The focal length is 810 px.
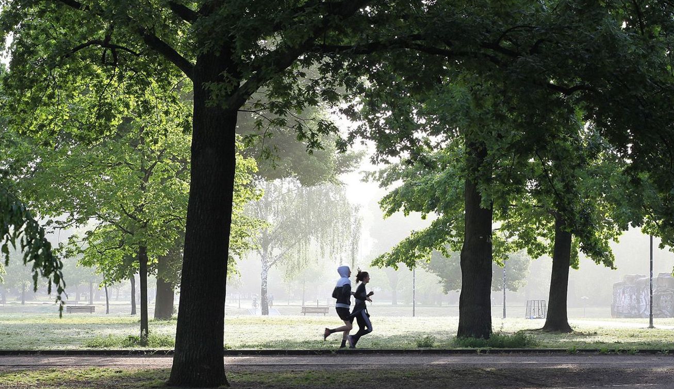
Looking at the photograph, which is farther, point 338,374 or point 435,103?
point 435,103

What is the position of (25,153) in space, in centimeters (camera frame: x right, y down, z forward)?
(-777, -102, 2018)

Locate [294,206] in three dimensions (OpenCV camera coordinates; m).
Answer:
(-3.26, 0.92, 61.67)

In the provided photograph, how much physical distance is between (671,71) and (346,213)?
49377 mm

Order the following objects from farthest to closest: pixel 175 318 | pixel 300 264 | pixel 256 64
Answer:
pixel 300 264 → pixel 175 318 → pixel 256 64

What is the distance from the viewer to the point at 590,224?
15076 mm

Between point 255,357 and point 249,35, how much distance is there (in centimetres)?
758

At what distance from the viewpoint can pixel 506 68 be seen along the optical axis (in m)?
11.1

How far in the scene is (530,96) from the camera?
1088 centimetres

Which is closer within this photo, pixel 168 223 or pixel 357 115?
pixel 357 115

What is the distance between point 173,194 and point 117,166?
1498 millimetres

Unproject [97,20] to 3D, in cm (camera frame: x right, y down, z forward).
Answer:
(-387, -280, 1304)

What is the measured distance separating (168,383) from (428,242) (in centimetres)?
1566

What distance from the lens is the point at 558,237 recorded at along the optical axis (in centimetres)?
2727

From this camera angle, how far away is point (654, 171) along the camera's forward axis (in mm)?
11436

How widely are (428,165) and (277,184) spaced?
44.8m

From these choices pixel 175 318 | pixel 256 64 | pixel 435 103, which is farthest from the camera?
pixel 175 318

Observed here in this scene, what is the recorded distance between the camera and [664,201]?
1263cm

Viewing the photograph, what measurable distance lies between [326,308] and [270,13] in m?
50.5

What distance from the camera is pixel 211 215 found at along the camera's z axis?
35.8 ft

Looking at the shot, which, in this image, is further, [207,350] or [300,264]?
[300,264]

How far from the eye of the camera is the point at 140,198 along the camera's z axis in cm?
1954

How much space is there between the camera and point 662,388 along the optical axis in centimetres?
1127
